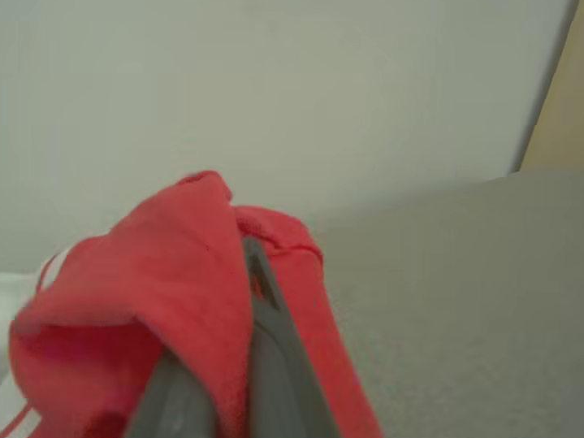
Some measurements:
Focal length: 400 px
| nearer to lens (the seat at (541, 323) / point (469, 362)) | point (469, 362) |
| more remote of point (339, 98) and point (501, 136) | point (501, 136) |
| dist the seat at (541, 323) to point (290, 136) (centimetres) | 34.9 |
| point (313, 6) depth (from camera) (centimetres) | 46.4 |
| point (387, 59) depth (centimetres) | 58.6 |
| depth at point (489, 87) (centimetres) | 80.7 |
